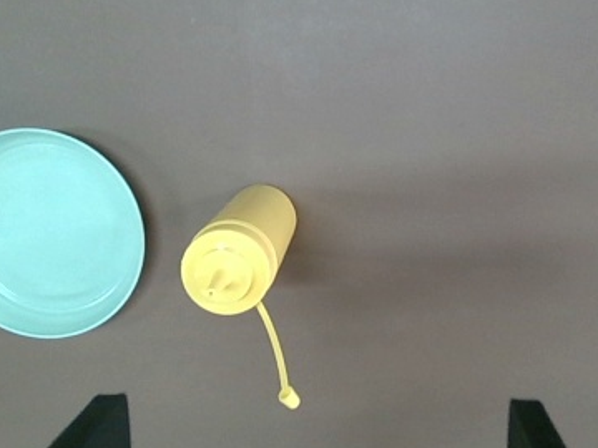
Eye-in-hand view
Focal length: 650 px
How much does the wrist need to advance for the fingertips to be even with the yellow squeeze bottle at x=233, y=259? In inches, please. 10.6
Which way is the yellow squeeze bottle at x=233, y=259 from the gripper, left or right? left
